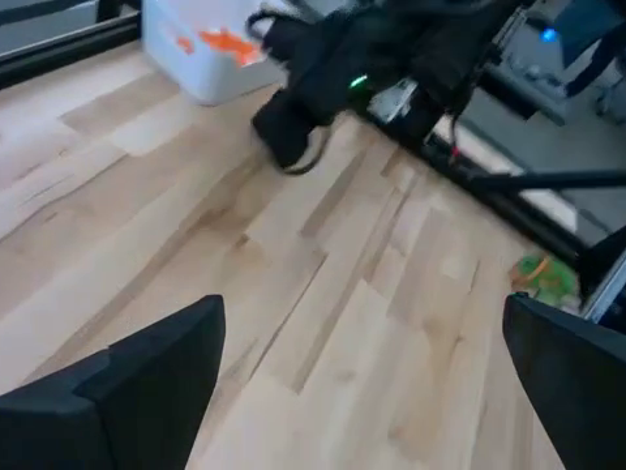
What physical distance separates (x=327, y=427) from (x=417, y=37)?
1.144ft

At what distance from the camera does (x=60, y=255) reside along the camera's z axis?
1.162ft

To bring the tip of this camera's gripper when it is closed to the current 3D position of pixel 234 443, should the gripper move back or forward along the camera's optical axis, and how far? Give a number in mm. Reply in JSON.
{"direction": "forward", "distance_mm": 214}

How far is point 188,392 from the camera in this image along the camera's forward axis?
86mm

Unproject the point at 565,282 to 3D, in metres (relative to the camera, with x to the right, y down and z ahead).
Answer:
(0.379, 0.072, 0.616)

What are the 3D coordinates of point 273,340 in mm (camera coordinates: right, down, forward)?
(-36, 96, 386)

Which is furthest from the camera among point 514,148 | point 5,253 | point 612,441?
point 514,148

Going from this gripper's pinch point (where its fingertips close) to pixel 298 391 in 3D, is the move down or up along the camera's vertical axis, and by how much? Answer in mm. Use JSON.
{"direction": "down", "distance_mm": 116}

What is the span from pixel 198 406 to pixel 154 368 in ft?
0.077

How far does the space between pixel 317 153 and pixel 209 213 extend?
19.3 centimetres

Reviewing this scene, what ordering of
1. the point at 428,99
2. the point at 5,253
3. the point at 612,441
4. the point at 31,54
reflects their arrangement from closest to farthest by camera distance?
the point at 612,441 < the point at 5,253 < the point at 31,54 < the point at 428,99

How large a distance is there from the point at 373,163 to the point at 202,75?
257mm

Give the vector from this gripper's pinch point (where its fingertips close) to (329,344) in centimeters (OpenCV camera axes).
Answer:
(0.2, 8.5, 29.9)

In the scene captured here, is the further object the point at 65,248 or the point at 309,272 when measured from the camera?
the point at 309,272

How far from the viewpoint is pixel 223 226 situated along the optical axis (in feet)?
1.439

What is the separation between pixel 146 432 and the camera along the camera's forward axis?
0.234 feet

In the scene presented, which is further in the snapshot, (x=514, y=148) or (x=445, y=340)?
(x=514, y=148)

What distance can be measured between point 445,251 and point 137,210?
38.2 centimetres

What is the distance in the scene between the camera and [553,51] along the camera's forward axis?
1.145m

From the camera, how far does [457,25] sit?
1.192 feet

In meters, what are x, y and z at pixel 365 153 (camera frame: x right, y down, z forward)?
(0.078, -0.119, 0.617)

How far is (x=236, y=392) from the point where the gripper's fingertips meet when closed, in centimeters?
27.2

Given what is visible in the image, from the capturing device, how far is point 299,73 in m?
0.362

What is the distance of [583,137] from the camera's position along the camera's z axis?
11.803 feet

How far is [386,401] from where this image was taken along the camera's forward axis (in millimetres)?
396

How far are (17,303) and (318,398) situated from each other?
0.250m

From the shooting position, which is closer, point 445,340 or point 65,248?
point 65,248
